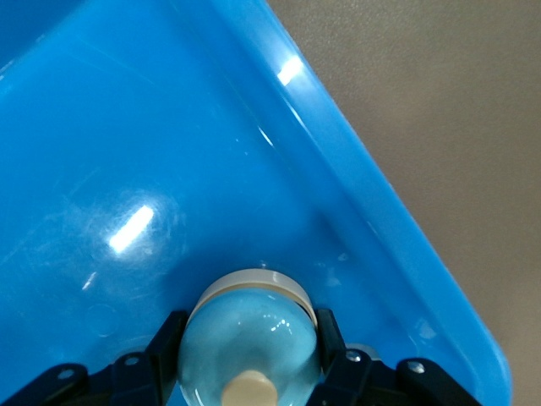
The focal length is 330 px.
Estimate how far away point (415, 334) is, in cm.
14.4
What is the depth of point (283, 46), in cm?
10.9
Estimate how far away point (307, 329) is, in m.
0.117
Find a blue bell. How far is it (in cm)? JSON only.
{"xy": [250, 342], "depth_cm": 10.8}
